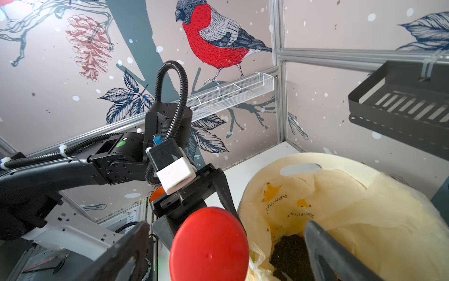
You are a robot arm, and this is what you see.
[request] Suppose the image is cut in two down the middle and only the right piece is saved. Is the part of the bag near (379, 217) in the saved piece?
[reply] yes
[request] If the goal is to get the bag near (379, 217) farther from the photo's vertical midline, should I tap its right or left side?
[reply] left
